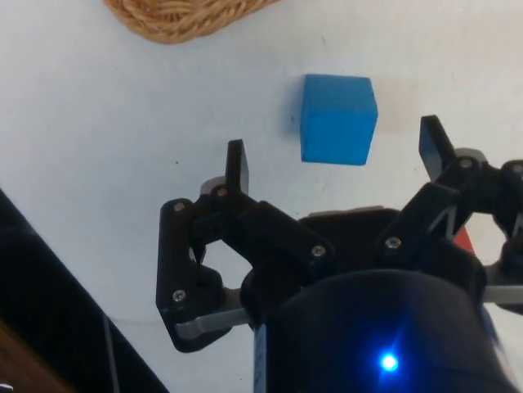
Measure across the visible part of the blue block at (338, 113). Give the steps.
Actual size ~ 6.6 cm
Edges: (335, 163), (341, 76)
Size in pixels = sqrt((341 - 335)**2 + (163 - 76)**2) = 87 px
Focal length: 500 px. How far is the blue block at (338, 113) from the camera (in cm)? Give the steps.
Depth = focal length * actual size / size in pixels = 500 * 6.6 / 87 = 37.9 cm
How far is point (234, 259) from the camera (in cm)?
54.0
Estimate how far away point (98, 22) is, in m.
0.360
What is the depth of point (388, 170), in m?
0.448
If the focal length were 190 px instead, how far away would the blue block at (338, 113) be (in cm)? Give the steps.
Depth = focal length * actual size / size in pixels = 190 * 6.6 / 87 = 14.4 cm
